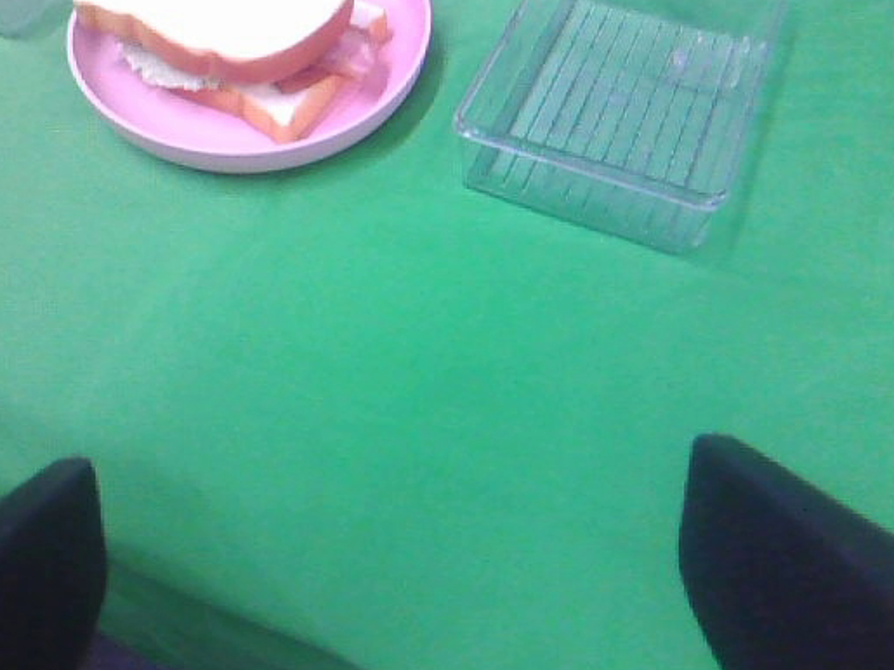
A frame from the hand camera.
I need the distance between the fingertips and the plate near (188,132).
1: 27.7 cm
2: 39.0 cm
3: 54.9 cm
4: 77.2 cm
2
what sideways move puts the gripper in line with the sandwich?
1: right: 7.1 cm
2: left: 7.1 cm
2
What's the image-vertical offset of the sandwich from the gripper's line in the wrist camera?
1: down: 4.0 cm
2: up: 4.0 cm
2
